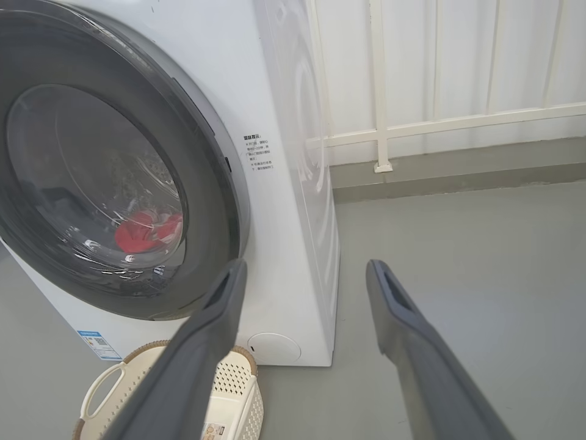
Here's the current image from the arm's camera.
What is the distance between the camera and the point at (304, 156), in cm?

45.6 cm.

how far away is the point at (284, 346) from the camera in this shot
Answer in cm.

54.4 cm.

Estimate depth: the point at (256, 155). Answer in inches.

14.1 in.

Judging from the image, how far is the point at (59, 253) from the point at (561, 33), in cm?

140.4 cm.

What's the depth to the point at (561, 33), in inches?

33.7 in.

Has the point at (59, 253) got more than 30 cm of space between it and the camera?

Yes.

